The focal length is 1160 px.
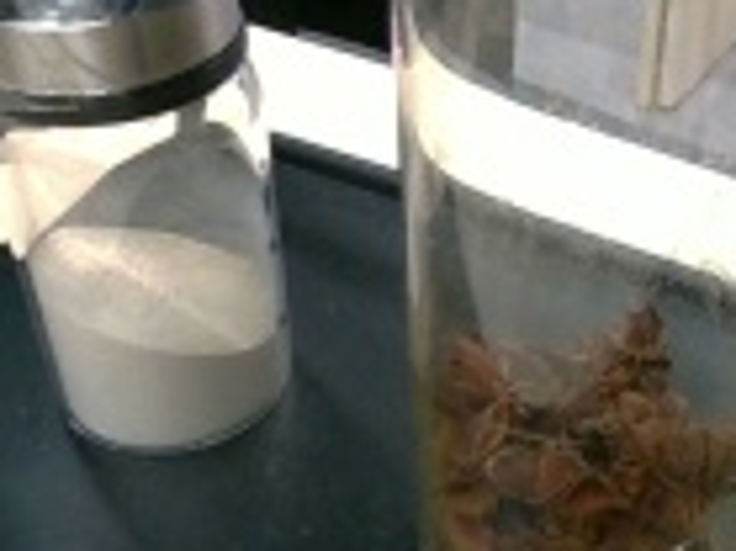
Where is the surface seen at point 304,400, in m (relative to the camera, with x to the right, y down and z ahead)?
(-0.016, 0.031, 0.282)

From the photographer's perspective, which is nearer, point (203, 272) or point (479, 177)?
point (479, 177)

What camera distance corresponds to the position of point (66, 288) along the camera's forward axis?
0.793 feet

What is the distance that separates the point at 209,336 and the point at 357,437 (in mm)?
45

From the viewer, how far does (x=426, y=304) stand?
0.18 meters

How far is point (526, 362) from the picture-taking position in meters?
0.17

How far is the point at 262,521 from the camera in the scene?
0.25 meters

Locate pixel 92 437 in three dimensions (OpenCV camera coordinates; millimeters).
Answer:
(-66, 39, 271)

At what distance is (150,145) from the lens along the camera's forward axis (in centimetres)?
22.1

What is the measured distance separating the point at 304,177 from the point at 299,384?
3.82 inches

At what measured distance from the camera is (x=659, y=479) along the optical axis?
182 mm

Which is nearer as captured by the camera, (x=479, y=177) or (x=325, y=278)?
(x=479, y=177)

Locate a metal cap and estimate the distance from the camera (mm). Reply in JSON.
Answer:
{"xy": [103, 18], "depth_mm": 206}

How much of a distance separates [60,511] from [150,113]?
95 mm

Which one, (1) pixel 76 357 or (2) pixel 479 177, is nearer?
(2) pixel 479 177

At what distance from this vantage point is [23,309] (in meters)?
0.32

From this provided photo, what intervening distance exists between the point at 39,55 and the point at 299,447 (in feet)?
0.36

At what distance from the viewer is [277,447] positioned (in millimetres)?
269

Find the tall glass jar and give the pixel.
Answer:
(622, 188)
